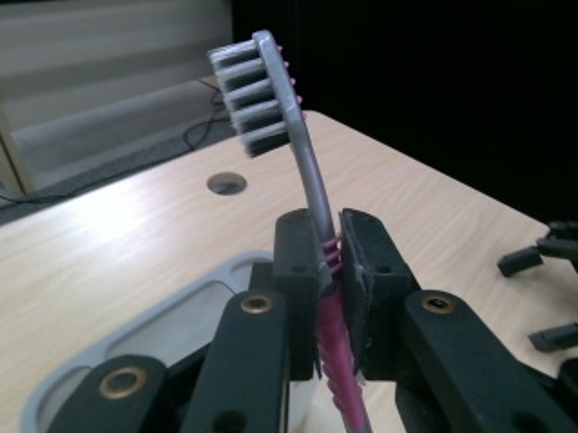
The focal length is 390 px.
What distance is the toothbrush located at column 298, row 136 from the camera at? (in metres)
Estimated at 0.093 metres.

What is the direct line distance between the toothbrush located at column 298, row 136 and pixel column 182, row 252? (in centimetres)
approx 32.6 centimetres

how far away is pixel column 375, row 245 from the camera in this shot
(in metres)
0.088 metres or so.

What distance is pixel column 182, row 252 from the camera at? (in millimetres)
About 396 millimetres from the camera.

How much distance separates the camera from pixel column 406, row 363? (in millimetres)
74 millimetres from the camera.

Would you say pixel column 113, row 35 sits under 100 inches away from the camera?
yep

